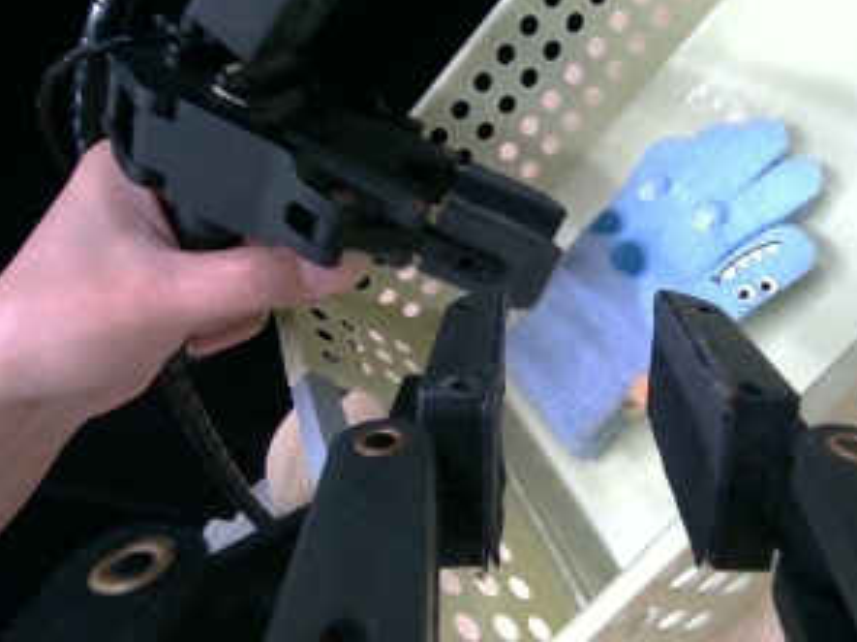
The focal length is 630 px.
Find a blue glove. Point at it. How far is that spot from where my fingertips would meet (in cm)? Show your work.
Where the fingertips would meet: pixel (566, 330), depth ≈ 11.2 cm
Blue glove: pixel (695, 233), depth ≈ 22.1 cm
Forward = object depth - fingertip depth = 22.1 - 11.2 = 10.9 cm
Right of the fingertips ≈ 5.4 cm
Down from the fingertips ≈ -2.7 cm
Straight-line distance = √(forward² + right² + down²) = √(10.9² + 5.4² + (-2.7)²) = 12.5 cm
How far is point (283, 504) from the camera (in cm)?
36.6
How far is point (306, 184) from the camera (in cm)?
16.8
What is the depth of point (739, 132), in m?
0.236
